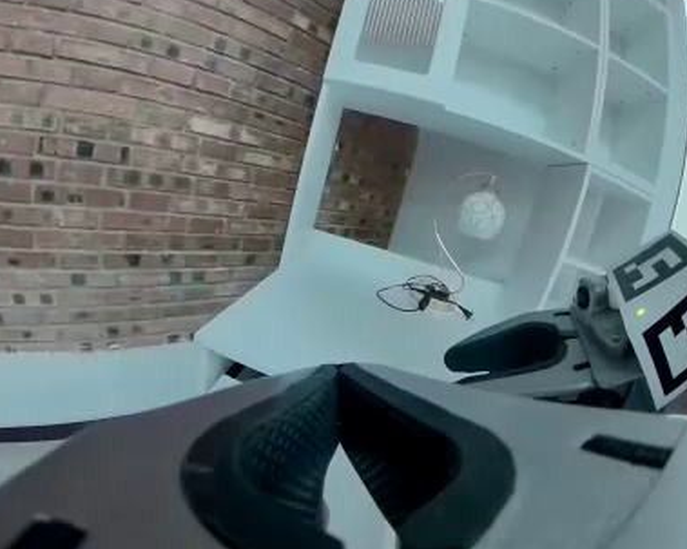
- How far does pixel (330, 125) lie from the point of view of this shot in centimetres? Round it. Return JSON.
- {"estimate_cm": 73}
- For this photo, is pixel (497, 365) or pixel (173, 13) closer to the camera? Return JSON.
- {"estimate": "pixel (497, 365)"}
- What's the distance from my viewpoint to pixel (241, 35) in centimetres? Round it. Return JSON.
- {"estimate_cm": 58}
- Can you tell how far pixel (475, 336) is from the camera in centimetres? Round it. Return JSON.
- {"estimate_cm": 23}
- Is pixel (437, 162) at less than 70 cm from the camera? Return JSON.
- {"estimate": false}
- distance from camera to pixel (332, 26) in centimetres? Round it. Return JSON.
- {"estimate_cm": 73}
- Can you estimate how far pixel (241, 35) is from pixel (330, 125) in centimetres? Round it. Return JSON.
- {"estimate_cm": 39}
